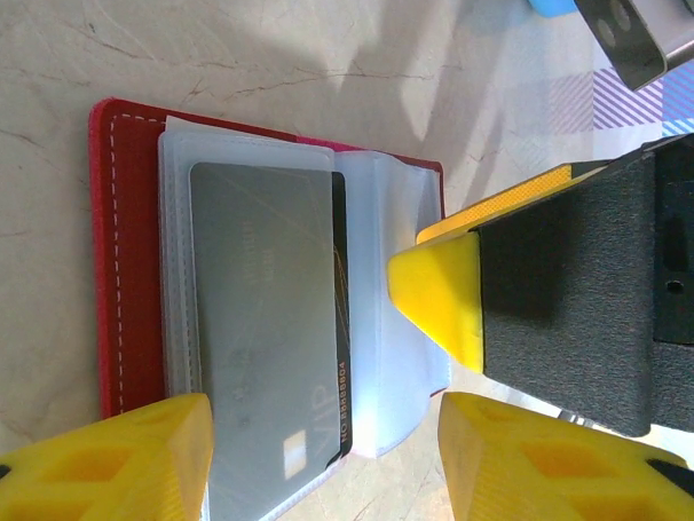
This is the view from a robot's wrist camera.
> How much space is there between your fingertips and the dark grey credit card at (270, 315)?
That's about 3 cm.
